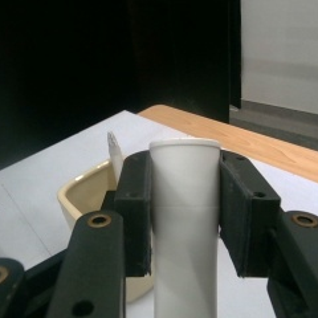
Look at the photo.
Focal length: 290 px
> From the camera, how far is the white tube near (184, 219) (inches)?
3.6 inches.
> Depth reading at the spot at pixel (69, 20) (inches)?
45.3 inches.
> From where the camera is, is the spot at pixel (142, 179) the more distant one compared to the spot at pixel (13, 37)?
No.
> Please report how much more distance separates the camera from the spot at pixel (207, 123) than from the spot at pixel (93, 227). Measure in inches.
20.4 inches.
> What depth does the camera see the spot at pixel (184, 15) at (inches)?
51.3 inches.
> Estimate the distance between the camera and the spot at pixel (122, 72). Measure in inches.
55.2 inches.
